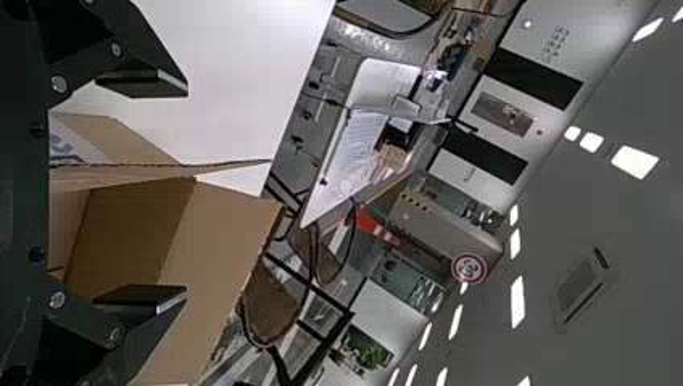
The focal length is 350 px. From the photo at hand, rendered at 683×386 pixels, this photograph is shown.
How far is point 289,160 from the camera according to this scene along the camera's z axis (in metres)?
2.583

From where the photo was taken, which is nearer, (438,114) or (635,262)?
(438,114)

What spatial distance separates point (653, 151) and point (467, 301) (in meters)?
4.643

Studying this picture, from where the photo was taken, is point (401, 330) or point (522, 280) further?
point (401, 330)

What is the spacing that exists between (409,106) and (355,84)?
396 mm

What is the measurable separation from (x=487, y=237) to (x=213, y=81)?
8.567 meters

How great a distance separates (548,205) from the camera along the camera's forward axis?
6452mm

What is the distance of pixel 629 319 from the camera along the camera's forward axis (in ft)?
8.806

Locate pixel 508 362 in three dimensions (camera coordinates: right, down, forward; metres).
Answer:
(1.990, 2.054, 4.138)

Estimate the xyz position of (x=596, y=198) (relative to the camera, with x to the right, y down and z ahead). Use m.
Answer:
(3.398, 0.093, 4.605)

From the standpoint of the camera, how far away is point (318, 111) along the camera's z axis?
2.303 m

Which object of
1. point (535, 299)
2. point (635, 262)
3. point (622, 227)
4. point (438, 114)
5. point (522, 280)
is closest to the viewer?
point (438, 114)

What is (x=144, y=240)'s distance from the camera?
27.1 cm

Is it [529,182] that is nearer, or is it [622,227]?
[622,227]

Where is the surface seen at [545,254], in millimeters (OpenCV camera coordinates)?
(3001, 937, 5112)

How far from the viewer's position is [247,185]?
53.6 cm

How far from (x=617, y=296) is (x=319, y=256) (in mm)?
2713

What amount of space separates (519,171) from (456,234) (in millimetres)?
2815

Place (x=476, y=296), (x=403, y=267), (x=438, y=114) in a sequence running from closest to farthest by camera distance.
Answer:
(x=438, y=114)
(x=476, y=296)
(x=403, y=267)

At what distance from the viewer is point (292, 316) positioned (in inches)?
69.81

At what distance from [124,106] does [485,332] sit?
616.0cm

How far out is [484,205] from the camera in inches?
382.58

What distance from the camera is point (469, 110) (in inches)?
366.14
